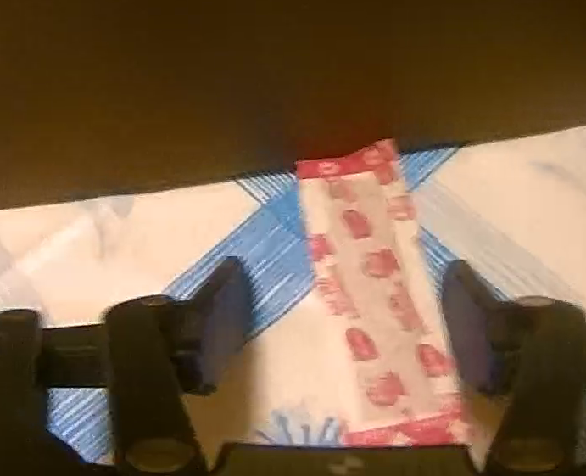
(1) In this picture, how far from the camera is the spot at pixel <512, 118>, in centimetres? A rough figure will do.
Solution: The spot at pixel <512, 118> sits about 18 centimetres away.
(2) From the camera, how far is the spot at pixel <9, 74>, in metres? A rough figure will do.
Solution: That's 0.14 metres.
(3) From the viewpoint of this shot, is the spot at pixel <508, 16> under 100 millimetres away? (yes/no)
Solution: no
